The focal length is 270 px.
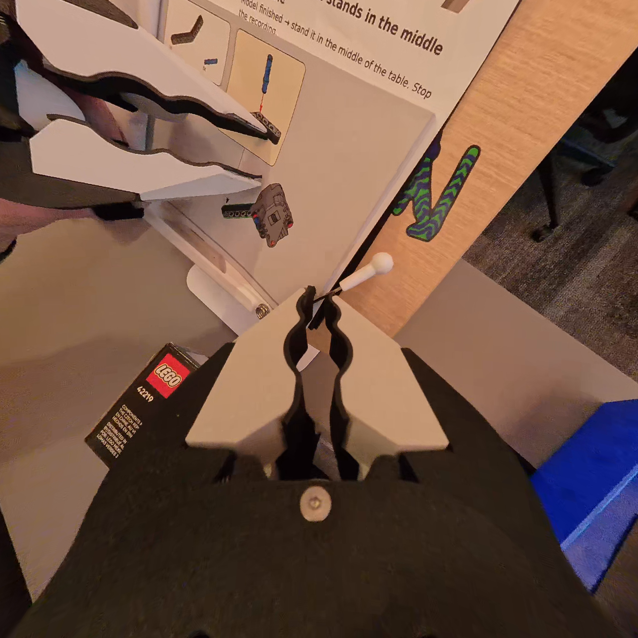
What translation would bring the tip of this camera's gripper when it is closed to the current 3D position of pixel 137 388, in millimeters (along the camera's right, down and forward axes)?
(-108, 56, 6)

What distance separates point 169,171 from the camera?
0.14 metres

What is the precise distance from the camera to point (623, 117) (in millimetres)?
807

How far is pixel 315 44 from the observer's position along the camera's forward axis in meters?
0.13

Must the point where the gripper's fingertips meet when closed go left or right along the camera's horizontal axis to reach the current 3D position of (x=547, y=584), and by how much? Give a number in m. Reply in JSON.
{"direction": "right", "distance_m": 0.035}

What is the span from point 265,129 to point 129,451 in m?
0.16

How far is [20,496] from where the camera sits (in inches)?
12.67

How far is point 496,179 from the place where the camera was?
112 millimetres

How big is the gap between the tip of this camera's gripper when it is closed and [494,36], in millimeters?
122

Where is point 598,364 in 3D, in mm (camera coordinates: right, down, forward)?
(336, 54, 322)

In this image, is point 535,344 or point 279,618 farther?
point 535,344

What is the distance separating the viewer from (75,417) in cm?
34.6

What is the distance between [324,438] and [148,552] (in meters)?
0.29

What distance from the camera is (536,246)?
114.0 cm

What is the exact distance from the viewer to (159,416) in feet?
0.23

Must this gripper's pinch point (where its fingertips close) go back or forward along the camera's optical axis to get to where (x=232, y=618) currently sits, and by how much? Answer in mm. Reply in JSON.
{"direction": "back", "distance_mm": 115}

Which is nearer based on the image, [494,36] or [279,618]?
[279,618]

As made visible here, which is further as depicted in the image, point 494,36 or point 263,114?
point 263,114

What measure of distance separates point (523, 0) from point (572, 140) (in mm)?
1724

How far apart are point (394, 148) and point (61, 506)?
49.1 centimetres

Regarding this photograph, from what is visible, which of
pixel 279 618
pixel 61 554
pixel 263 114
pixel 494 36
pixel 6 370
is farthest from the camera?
pixel 6 370

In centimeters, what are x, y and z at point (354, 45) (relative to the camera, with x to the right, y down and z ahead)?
(1.6, -12.3, 12.0)

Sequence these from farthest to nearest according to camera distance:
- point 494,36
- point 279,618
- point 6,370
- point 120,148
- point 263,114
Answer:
point 6,370 → point 263,114 → point 120,148 → point 494,36 → point 279,618

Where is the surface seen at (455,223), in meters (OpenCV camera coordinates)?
(0.063, -0.044, 0.124)

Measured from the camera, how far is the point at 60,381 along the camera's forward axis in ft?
1.19

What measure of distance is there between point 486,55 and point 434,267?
80 millimetres

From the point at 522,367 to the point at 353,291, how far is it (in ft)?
0.97
